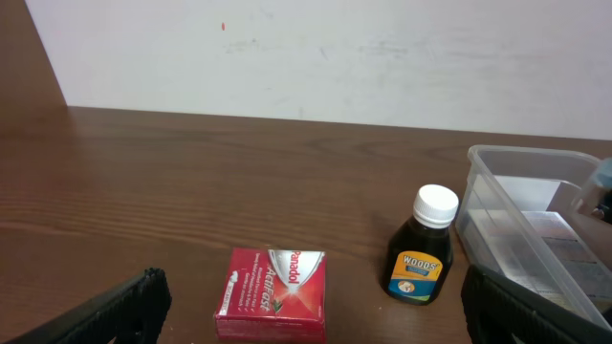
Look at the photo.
Prompt: Suppose the bottle located at 419,253 stays put and the gripper edges right from the camera's view. Does the gap between them shrink?
Response: yes

Prompt: From the camera's view, to sweep the bottle located at 419,253 away from the gripper, do you sweep to the left?
Response: no

